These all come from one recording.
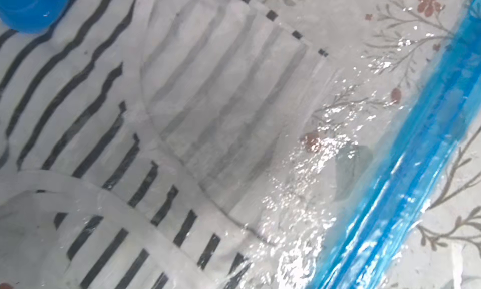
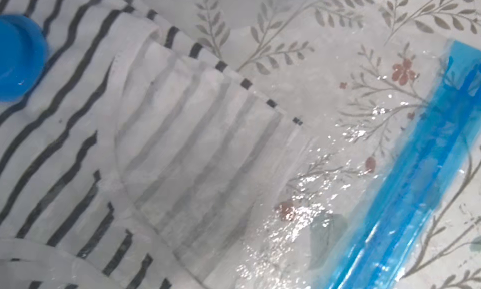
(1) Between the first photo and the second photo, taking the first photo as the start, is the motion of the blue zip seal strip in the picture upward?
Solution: No
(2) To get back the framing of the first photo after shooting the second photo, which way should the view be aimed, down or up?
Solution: Down
